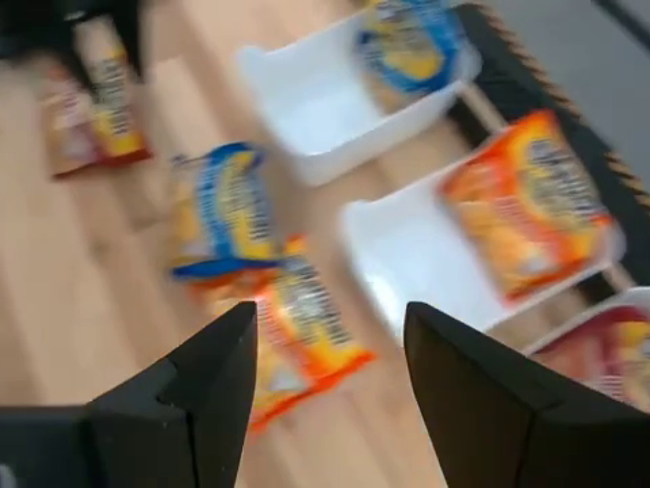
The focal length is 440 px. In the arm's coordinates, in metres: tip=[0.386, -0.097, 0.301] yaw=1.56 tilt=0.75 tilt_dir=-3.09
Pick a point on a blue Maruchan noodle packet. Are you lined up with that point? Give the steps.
Blue Maruchan noodle packet: pixel (222, 244)
Where the gripper would land, going straight down: (325, 395)
Offset right in the picture ~ -0.090 m
Offset up in the picture ~ 0.125 m
Picture right, in the arm's axes = (cos(yaw), sin(yaw)) = (cos(1.56), sin(1.56)) = (0.011, 1.000)
Picture up, in the arm's axes = (-sin(yaw), cos(yaw)) = (-1.000, 0.011)
Move = offset right * picture right + offset up * picture up = -0.090 * (0.011, 1.000) + 0.125 * (-1.000, 0.011) = (-0.126, -0.089) m
New position = tip + move = (0.386, -0.097) + (-0.126, -0.089) = (0.260, -0.186) m
Length of the move = sqrt((-0.126)**2 + (-0.089)**2) = 0.154 m
Lined up (within 0.02 m)? 0.154 >= 0.02, so no
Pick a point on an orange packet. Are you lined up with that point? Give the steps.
Orange packet: pixel (520, 194)
Where the gripper would land, going straight down: (325, 395)
Offset right in the picture ~ 0.169 m
Offset up in the picture ~ 0.158 m
Picture right, in the arm's axes = (cos(yaw), sin(yaw)) = (cos(1.56), sin(1.56)) = (0.011, 1.000)
Picture up, in the arm's axes = (-sin(yaw), cos(yaw)) = (-1.000, 0.011)
Move = offset right * picture right + offset up * picture up = 0.169 * (0.011, 1.000) + 0.158 * (-1.000, 0.011) = (-0.156, 0.171) m
New position = tip + move = (0.386, -0.097) + (-0.156, 0.171) = (0.230, 0.074) m
Length of the move = sqrt((-0.156)**2 + 0.171**2) = 0.231 m
Lined up (within 0.02 m)? 0.231 >= 0.02, so no
